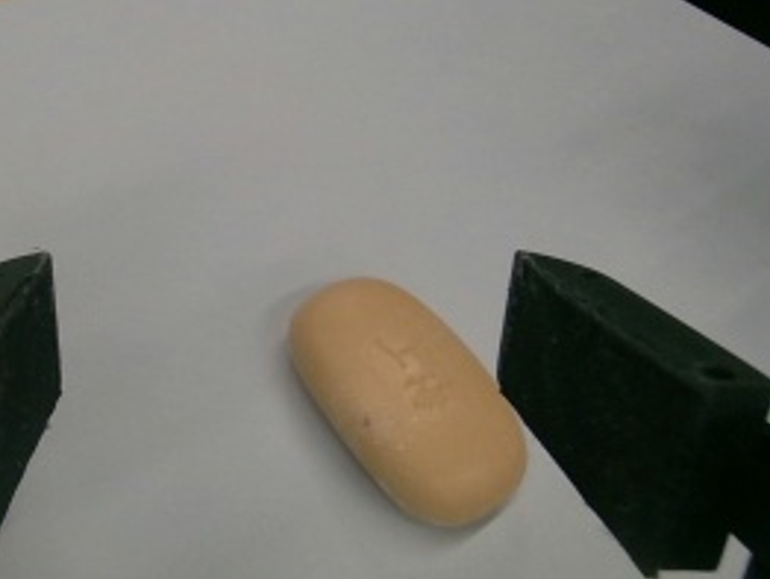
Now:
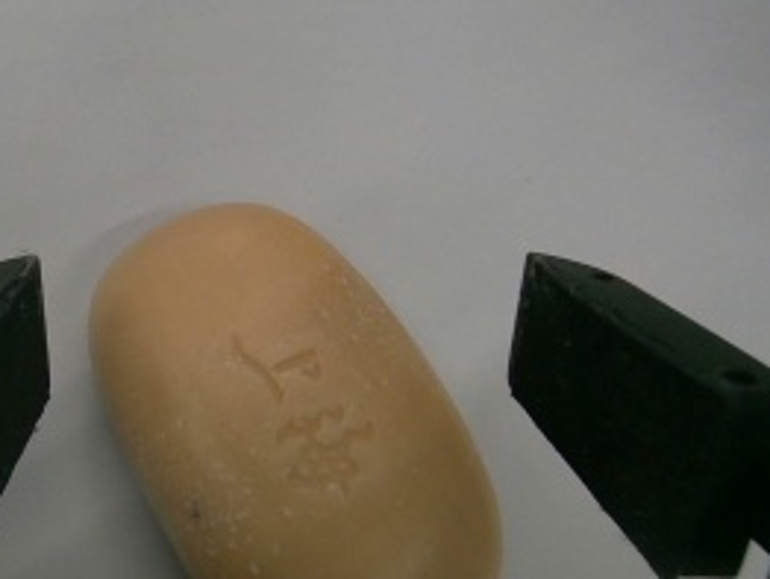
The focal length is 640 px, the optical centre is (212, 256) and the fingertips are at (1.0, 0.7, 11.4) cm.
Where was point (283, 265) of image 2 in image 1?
[395, 305]
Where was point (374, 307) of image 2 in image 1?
[444, 327]
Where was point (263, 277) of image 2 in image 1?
[385, 311]
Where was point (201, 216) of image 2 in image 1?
[345, 282]
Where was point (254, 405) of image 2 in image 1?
[391, 370]
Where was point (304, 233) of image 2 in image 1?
[403, 292]
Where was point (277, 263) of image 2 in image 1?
[391, 304]
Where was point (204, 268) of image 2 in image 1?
[353, 306]
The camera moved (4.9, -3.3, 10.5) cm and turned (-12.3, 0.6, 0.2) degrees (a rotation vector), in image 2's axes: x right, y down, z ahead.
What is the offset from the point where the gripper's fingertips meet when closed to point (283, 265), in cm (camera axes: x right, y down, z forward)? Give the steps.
In image 1: (395, 305)
Lens distortion: small
Corrected for the turn = (395, 305) rotated by (12.3, -0.6, -0.2) degrees = (389, 166)
Disparity in x = 389 - 283 = 106 px
Pixels from centre = 389 - 212 = 177 px
Depth = (focal length * move right - pixels from centre * move ahead) / disparity = (640 * 4.9 - 177 * 10.5) / 106 = (3136 - 1858.5) / 106 = 1277.5 / 106 = 12.1 cm
Right of the camera = (x - centre x) * depth / focal length = (283 - 212) * 12.1 / 640 = 1.3 cm
Down from the camera = (y - centre y) * depth / focal length = (265 - 256) * 12.1 / 640 = 0.2 cm
From the fingertips = (right, down, depth) - fingertips = (1.3, 0.2, 12.1) - (1.0, 0.7, 11.4) = (0.3, -0.5, 0.7) cm
Between the fingers? maybe
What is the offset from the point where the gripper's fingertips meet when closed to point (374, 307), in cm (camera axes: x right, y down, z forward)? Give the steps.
In image 1: (444, 327)
Lens distortion: small
Corrected for the turn = (444, 327) rotated by (12.3, -0.6, -0.2) degrees = (436, 188)
Disparity in y = 188 - 307 = -119 px
Pixels from centre = 188 - 256 = -68 px
Depth = (focal length * move down - pixels from centre * move ahead) / disparity = (640 * (-3.3) - (-68) * 10.5) / (-119) = (-2112 - (-714)) / (-119) = -1398 / (-119) = 11.7 cm
Right of the camera = (x - centre x) * depth / focal length = (374 - 212) * 11.7 / 640 = 3.0 cm
Down from the camera = (y - centre y) * depth / focal length = (307 - 256) * 11.7 / 640 = 0.9 cm
From the fingertips = (right, down, depth) - fingertips = (3.0, 0.9, 11.7) - (1.0, 0.7, 11.4) = (2.0, 0.2, 0.3) cm
Between the fingers? maybe
